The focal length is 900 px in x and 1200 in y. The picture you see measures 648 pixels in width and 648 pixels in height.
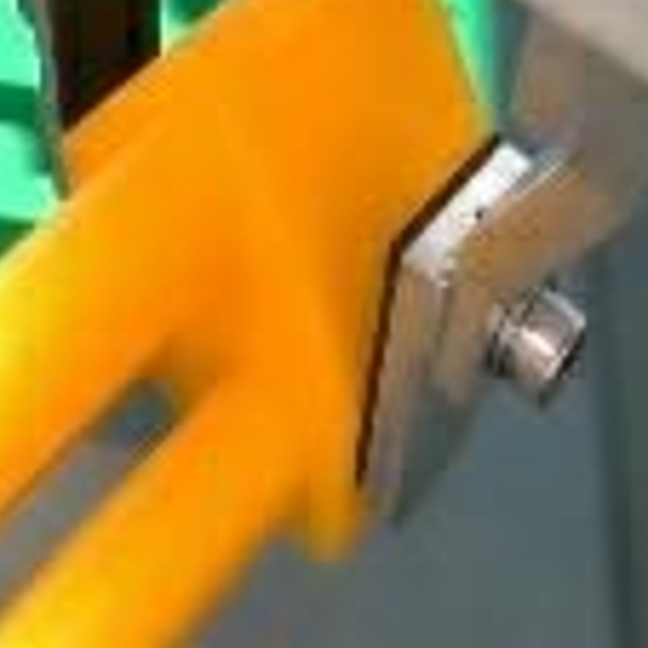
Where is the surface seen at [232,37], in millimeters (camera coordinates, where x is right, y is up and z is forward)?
(-14, 31, 134)

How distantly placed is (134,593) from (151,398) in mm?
219

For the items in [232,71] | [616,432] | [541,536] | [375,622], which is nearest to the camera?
[232,71]

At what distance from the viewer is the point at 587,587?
1.065ft

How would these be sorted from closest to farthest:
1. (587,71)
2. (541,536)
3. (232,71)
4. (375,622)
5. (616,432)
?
(587,71) → (232,71) → (375,622) → (541,536) → (616,432)

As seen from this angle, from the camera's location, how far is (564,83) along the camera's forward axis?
0.105 m

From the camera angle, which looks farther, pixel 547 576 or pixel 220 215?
pixel 547 576

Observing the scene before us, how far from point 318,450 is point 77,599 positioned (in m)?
0.043

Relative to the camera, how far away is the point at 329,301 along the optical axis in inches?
5.37

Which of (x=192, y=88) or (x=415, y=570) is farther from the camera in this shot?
(x=415, y=570)

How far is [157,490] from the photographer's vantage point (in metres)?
0.137

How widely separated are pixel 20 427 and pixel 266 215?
42 millimetres

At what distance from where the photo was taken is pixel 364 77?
142 mm

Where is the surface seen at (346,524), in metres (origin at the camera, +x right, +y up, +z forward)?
(0.004, -0.026, 0.155)

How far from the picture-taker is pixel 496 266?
0.390ft

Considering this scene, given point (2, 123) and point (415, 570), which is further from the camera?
point (2, 123)

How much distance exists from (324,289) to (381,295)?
1.1cm

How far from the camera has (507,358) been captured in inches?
4.92

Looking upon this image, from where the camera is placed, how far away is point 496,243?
0.387 feet

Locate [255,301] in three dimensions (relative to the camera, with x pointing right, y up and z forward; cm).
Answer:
(-1.1, 0.2, 13.9)

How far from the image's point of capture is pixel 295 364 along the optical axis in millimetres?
140

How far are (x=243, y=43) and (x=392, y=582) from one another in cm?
21.0

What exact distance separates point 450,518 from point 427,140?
200 millimetres
